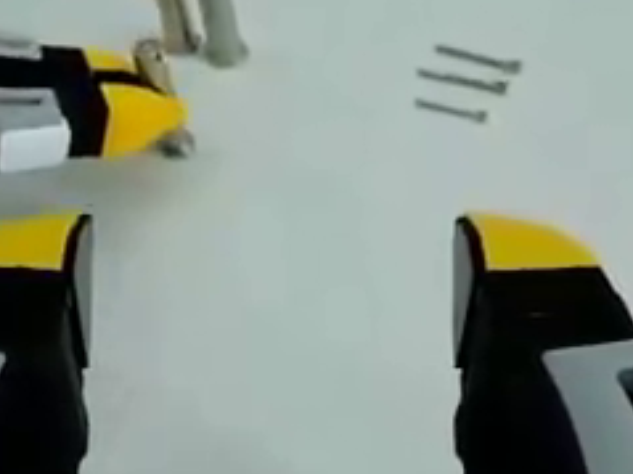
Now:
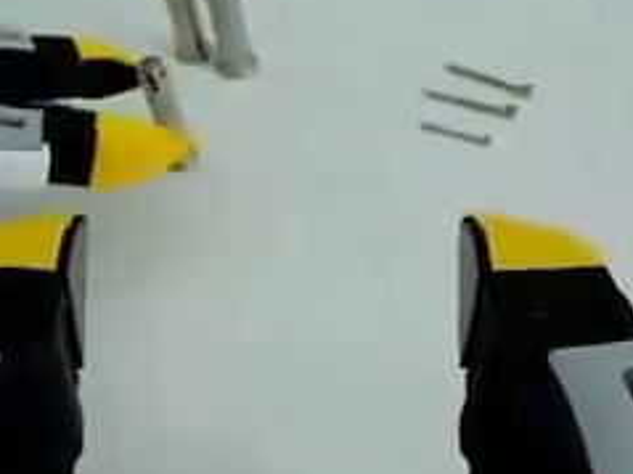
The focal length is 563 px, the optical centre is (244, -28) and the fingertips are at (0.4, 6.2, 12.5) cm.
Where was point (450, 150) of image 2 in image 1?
[444, 126]
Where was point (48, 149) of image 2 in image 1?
[68, 124]
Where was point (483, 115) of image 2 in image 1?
[476, 91]
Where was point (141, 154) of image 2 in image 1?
[149, 126]
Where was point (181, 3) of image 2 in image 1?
out of view
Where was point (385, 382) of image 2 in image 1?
[378, 369]
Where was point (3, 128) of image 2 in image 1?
[26, 107]
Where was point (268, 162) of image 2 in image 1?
[264, 146]
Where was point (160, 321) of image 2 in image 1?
[165, 307]
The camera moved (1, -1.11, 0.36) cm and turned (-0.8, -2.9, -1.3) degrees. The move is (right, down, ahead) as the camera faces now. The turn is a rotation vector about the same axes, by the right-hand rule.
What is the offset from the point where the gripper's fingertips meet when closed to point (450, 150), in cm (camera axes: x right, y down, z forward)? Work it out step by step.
In image 1: (444, 126)
Lens distortion: too large to triangulate
Depth by eye ≈ 25.3 cm
Right of the camera ≈ 10.1 cm
Down from the camera ≈ 8.7 cm
Offset = (right, down, depth) - fingertips = (10.1, 8.7, 25.3) - (0.4, 6.2, 12.5) = (9.7, 2.5, 12.8) cm
Between the fingers? no
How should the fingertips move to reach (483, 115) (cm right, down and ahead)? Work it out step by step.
In image 1: (476, 91)
Lens distortion: too large to triangulate
Depth by eye ≈ 26.8 cm
Right of the camera ≈ 12.4 cm
Down from the camera ≈ 7.4 cm
Offset = (right, down, depth) - fingertips = (12.4, 7.4, 26.8) - (0.4, 6.2, 12.5) = (12.0, 1.2, 14.3) cm
Between the fingers? no
